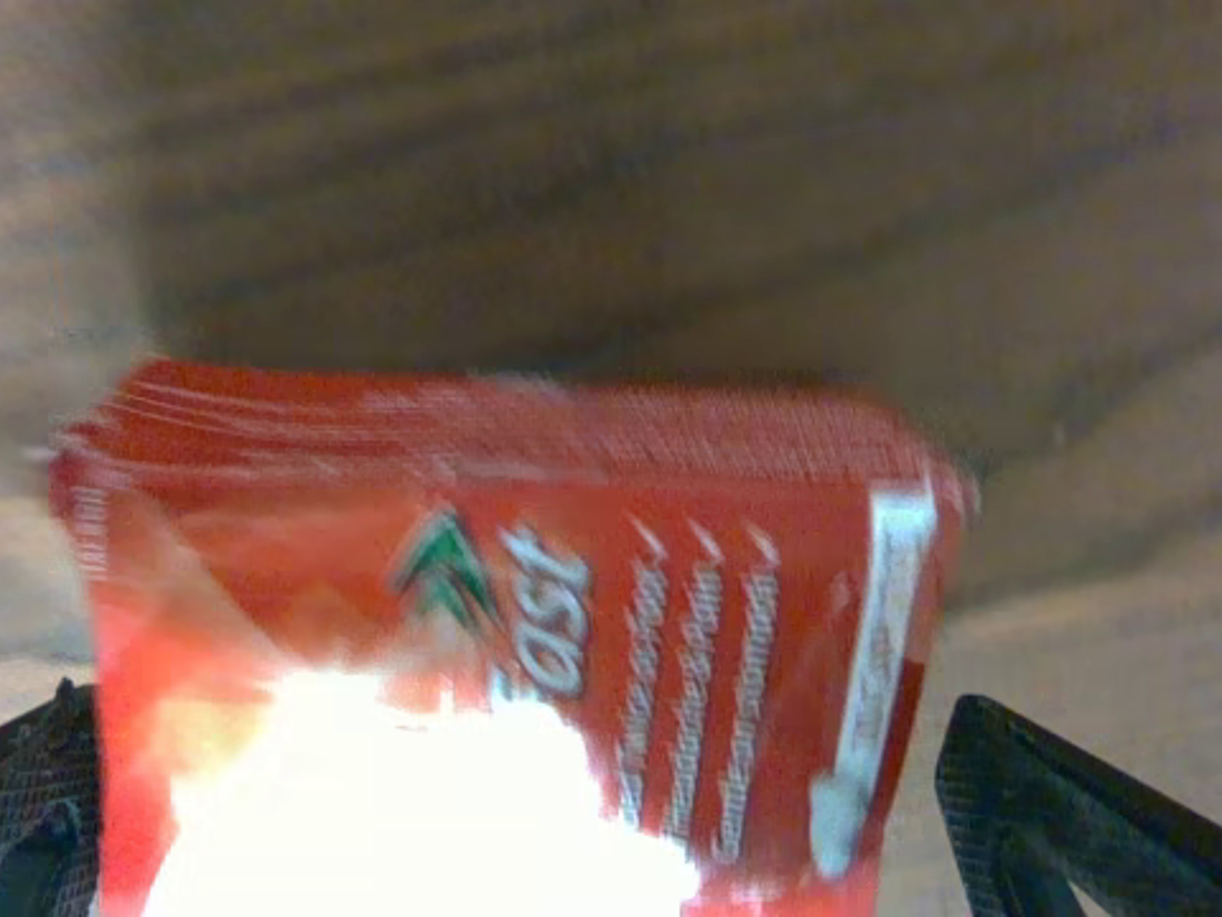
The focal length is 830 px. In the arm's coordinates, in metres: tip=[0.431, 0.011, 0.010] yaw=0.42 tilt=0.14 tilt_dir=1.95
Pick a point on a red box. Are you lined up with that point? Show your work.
Red box: pixel (515, 587)
Going straight down, the gripper lands at: (527, 758)
Offset right in the image ≈ -0.001 m
Offset up in the image ≈ 0.028 m
Image right, in the arm's axes = (cos(yaw), sin(yaw)) = (cos(0.42), sin(0.42)) = (0.913, 0.408)
Image up, in the arm's axes = (-sin(yaw), cos(yaw)) = (-0.408, 0.913)
Move = offset right · image right + offset up · image up = -0.001 · (0.913, 0.408) + 0.028 · (-0.408, 0.913) = (-0.012, 0.025) m
Goal = tip + move = (0.431, 0.011) + (-0.012, 0.025) = (0.419, 0.036) m
Distance to move = √((-0.012)² + 0.025²) = 0.028 m
Lined up (within 0.02 m)? 0.028 ≥ 0.02, so no
